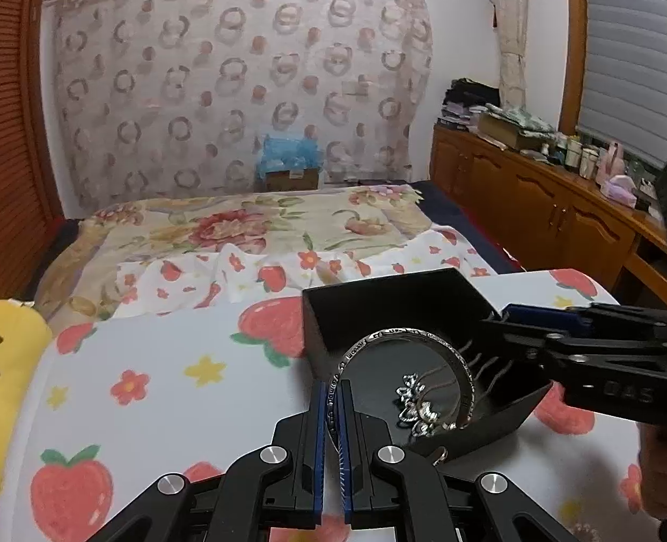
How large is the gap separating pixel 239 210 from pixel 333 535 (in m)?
1.161

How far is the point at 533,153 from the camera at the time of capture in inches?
54.88

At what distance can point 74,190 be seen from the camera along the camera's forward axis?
5.292 ft

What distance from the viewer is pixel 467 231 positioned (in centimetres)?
109.0

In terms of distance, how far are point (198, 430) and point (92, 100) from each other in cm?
211.8

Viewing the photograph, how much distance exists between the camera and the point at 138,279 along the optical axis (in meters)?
0.707

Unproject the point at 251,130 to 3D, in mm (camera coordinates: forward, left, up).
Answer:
(1827, 484, 860)

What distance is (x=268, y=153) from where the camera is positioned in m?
1.902

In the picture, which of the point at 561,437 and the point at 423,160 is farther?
the point at 423,160

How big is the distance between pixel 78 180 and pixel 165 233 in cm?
127.3

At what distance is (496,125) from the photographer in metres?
1.518

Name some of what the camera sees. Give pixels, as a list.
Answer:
- silver bangle (467,383)

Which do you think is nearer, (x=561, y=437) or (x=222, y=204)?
(x=561, y=437)

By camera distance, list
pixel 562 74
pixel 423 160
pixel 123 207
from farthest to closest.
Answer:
pixel 423 160
pixel 562 74
pixel 123 207

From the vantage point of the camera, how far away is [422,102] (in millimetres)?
1969

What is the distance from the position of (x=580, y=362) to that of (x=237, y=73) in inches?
79.85

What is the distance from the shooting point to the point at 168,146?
1.706 meters

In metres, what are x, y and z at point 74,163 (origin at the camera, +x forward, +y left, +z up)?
(1.525, 1.615, 0.737)
